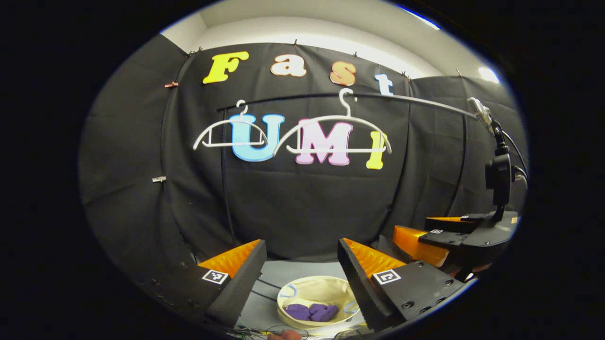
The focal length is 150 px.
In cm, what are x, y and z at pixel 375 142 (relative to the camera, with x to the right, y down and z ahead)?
(49.5, -22.6, 93.1)

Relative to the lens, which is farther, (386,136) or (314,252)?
(314,252)

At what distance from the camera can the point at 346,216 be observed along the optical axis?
103.8 centimetres

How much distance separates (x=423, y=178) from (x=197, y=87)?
1.84 meters

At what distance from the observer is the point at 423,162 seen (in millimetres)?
939

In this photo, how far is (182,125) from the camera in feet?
2.31

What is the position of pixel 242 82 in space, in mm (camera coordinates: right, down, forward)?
(-376, -627, 729)

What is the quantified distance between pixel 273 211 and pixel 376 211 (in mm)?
815

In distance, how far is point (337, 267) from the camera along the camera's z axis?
1.11 metres

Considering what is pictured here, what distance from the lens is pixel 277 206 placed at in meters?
0.91

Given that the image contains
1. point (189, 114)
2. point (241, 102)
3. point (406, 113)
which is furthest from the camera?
point (406, 113)

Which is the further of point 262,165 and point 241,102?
point 262,165

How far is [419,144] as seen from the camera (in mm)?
947

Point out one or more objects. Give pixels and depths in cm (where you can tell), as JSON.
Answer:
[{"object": "black rail", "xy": [401, 98], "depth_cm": 28.9}, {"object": "cream laundry hamper", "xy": [315, 289]}]

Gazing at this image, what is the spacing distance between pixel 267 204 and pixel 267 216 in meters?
0.11

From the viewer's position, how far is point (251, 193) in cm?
87.5

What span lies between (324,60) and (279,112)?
1.900 ft

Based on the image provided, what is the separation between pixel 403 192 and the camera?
1.05 meters
